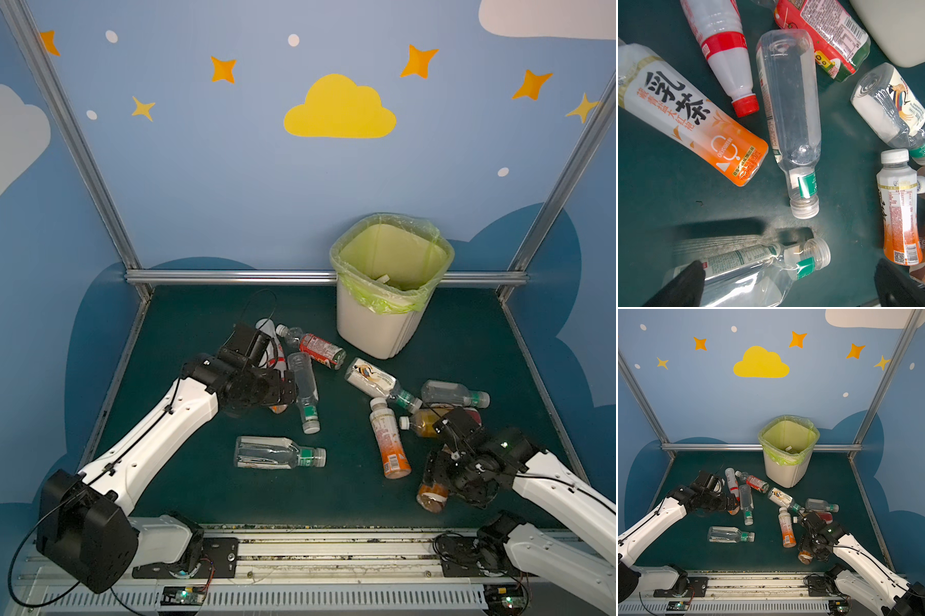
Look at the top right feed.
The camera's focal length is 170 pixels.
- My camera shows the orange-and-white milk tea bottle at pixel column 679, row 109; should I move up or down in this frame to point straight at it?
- up
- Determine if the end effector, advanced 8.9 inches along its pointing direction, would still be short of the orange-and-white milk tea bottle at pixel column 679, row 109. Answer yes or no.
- no
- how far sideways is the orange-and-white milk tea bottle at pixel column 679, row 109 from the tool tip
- left: 3.9 inches
